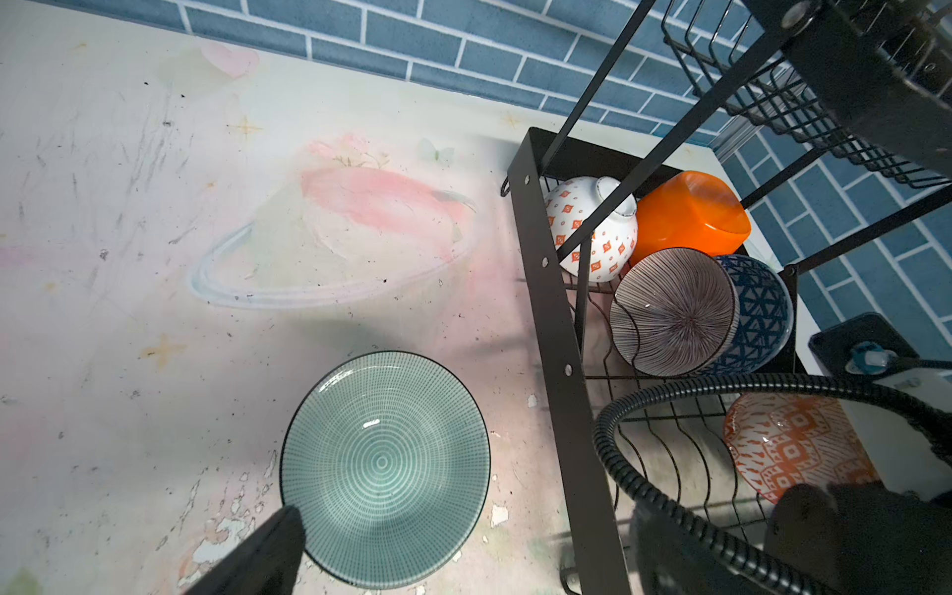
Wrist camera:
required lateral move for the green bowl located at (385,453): Left.
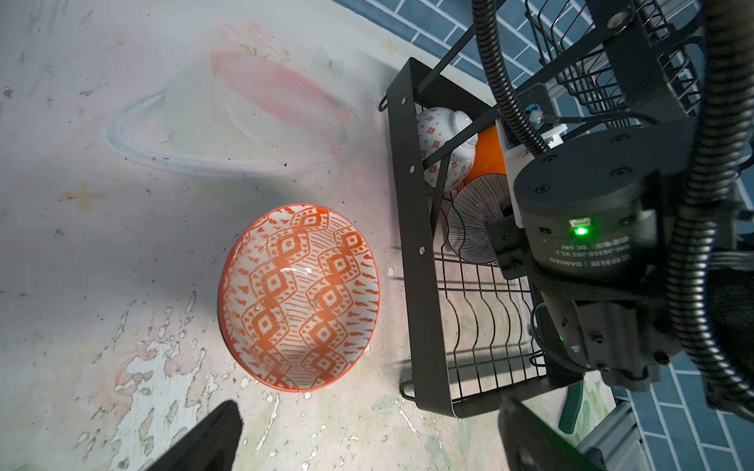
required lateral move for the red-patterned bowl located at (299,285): Left.
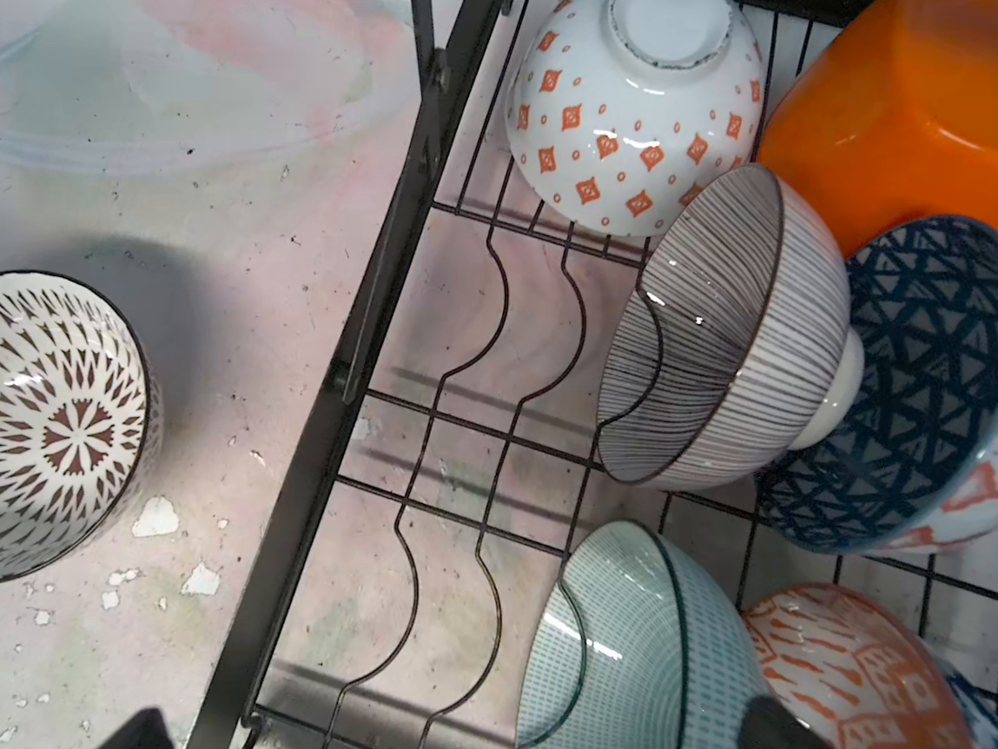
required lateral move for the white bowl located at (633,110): Right.
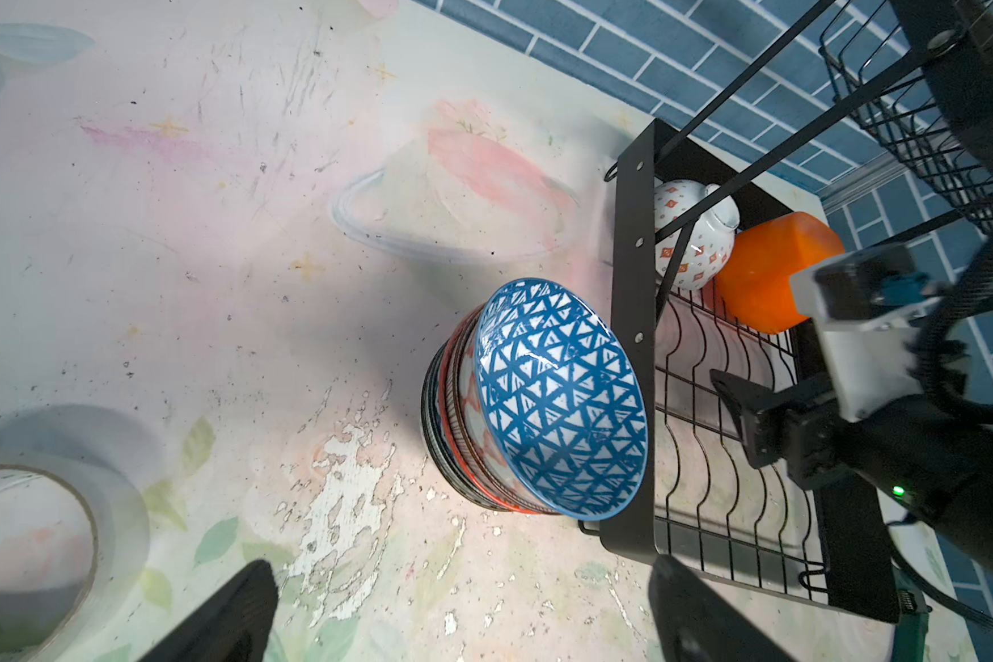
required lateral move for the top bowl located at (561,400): Right.
